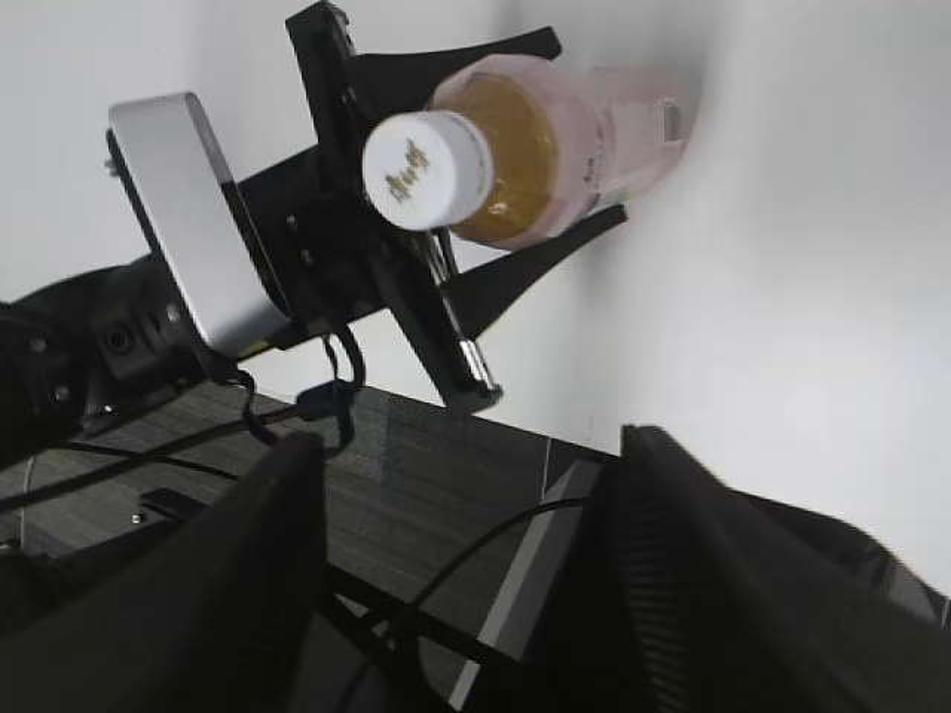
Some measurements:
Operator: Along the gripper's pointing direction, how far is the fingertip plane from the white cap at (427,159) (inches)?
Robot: 3.3 inches.
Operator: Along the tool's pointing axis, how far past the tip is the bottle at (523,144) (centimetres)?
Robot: 10.8 centimetres.
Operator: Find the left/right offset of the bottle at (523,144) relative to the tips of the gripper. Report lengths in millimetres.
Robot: 17 millimetres right.
